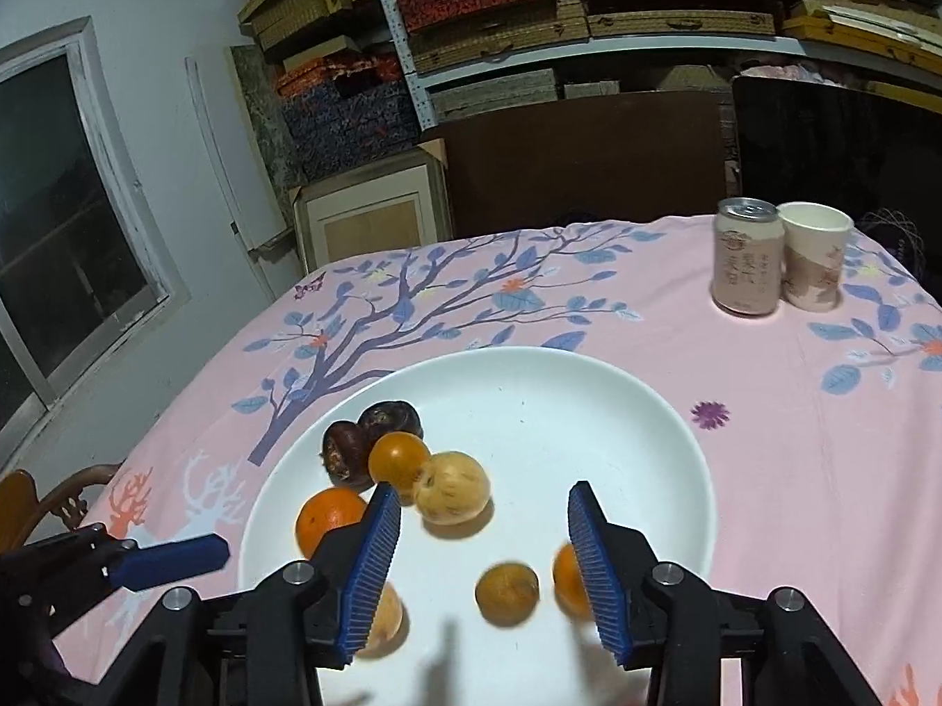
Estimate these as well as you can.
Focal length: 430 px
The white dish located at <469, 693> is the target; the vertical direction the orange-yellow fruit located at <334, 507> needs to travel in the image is down.
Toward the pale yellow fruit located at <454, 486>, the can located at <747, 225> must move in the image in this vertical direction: down.
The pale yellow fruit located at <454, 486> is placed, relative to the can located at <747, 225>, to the left in this shot.
